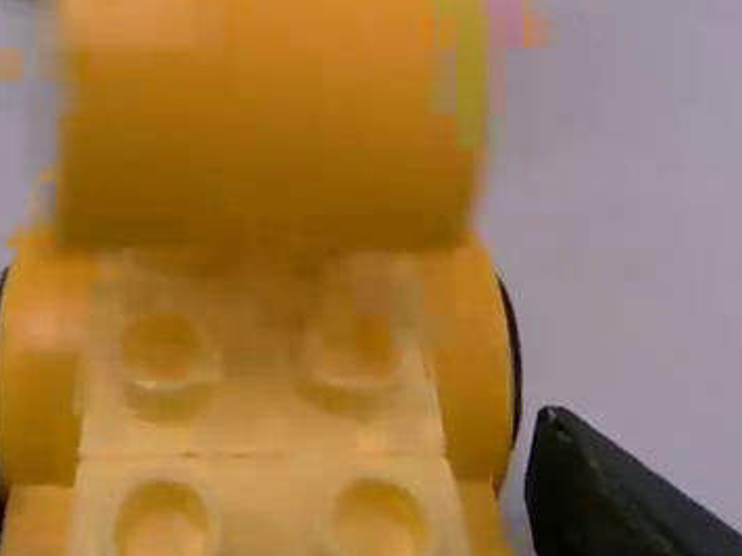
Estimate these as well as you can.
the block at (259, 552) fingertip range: 3.2 centimeters
